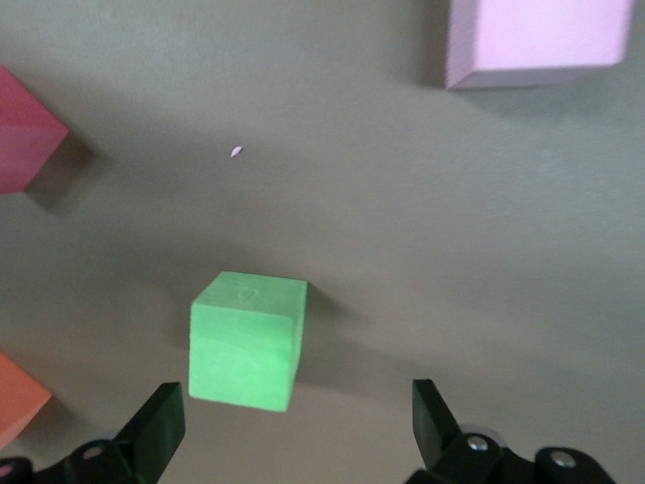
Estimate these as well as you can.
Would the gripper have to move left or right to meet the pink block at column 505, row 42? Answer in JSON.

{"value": "right"}

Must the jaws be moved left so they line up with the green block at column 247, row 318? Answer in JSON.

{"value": true}

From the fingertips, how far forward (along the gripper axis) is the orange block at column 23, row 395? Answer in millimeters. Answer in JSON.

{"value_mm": 122}

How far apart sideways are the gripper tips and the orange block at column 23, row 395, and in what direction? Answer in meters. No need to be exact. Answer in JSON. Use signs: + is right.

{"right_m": -0.21}

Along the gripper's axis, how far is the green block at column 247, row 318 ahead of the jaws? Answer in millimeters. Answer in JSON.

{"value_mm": 42}

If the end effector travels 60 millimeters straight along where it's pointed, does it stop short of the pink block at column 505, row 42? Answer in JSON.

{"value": false}

